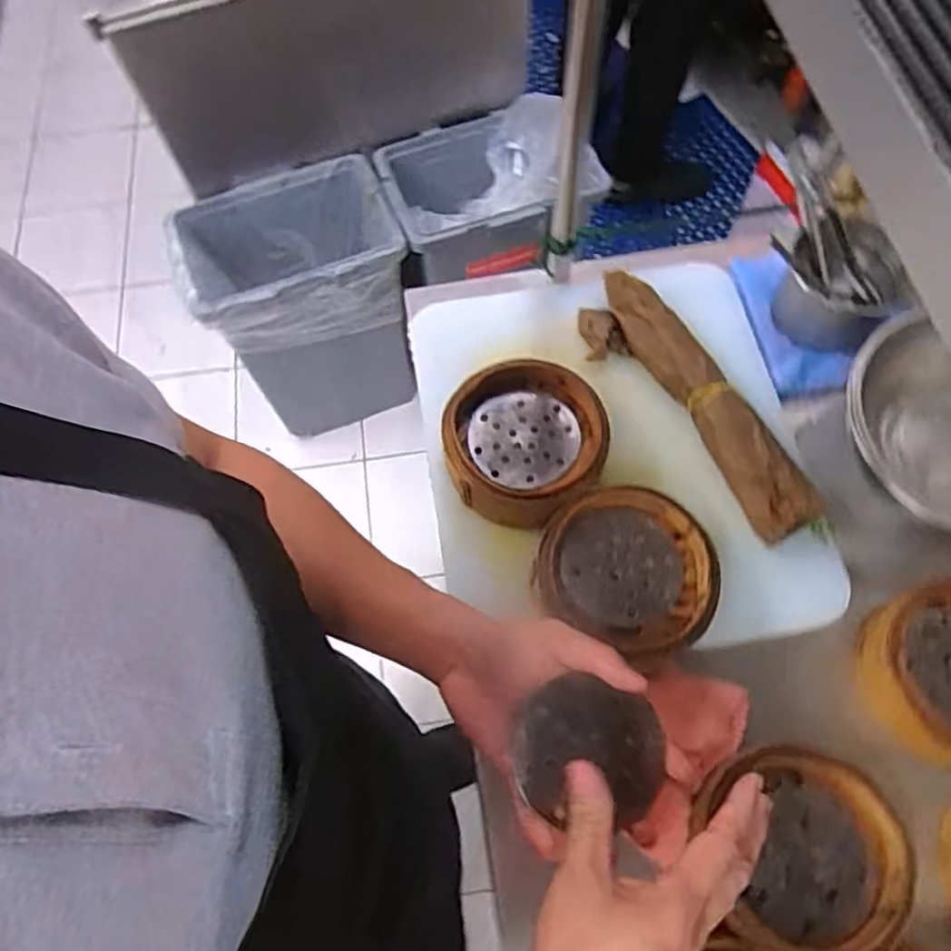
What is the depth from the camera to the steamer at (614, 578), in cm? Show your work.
Opposite edges: (550, 520), (711, 621)
Real size across the line of sight: about 16.0 cm
Size in the image = sqrt((711 - 550)^2 + (621 - 520)^2) = 190 px
Focal length: about 700 px
Depth = focal length * real size / size in the image = 700 * 16.0 / 190 = 58.9 cm
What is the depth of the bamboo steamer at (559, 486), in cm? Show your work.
Opposite edges: (525, 358), (525, 529)
Real size across the line of sight: about 15.7 cm
Size in the image = 529 - 358 = 171 px
Depth = focal length * real size / size in the image = 700 * 15.7 / 171 = 64.3 cm
